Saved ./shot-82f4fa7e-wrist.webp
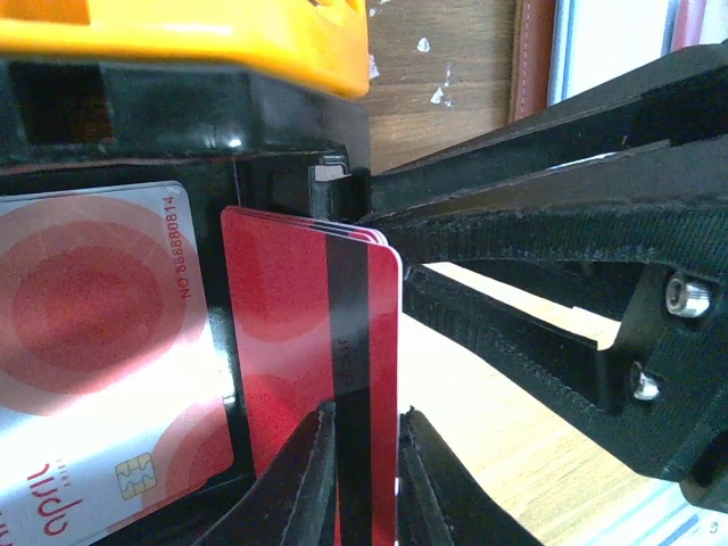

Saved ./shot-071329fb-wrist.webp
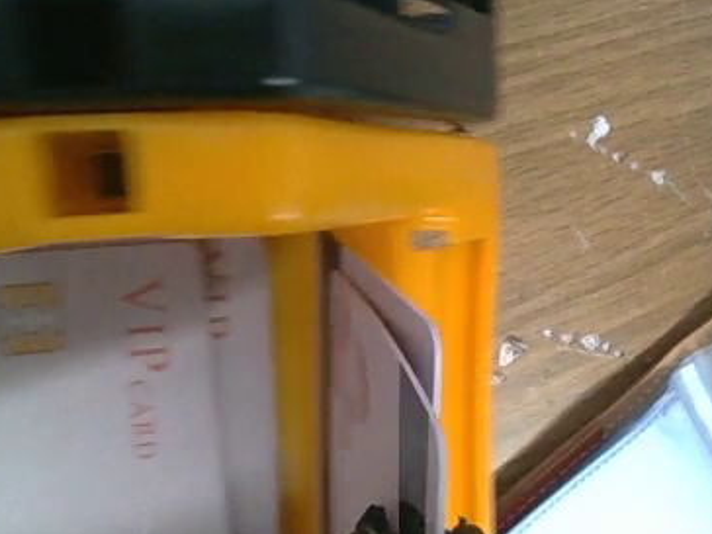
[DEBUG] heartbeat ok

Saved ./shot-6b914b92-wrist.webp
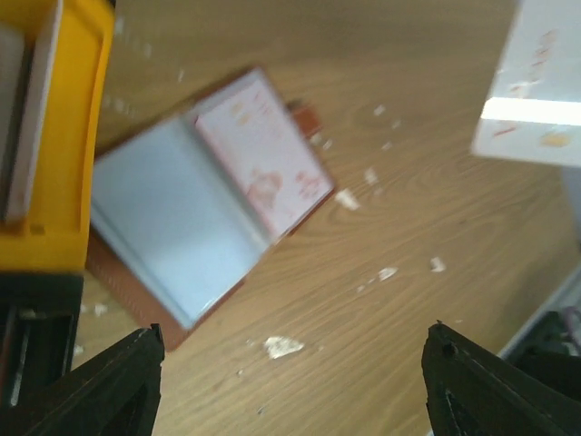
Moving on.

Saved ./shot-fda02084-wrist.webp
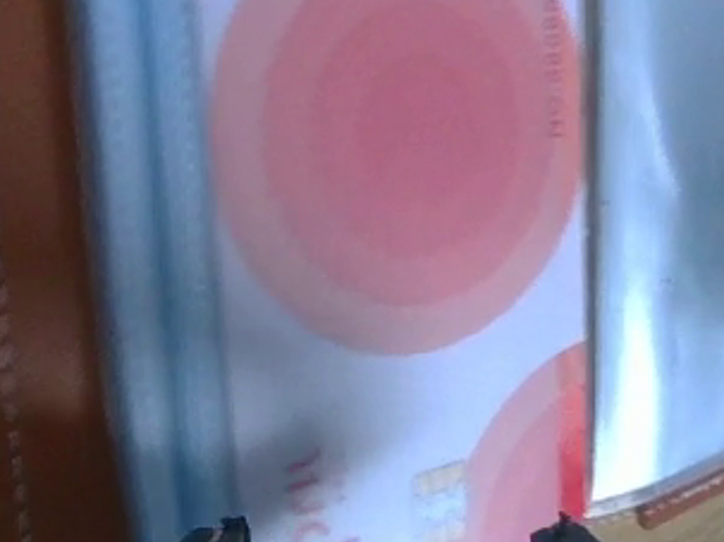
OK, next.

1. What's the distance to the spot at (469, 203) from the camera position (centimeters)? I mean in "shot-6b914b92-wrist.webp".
37.1 centimetres
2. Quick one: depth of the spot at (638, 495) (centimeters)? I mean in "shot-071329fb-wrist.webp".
16.2 centimetres
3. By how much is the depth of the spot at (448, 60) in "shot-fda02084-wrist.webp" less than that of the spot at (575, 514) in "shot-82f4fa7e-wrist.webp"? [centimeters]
13.3 centimetres
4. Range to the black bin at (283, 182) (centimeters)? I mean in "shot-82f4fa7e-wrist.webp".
9.6 centimetres
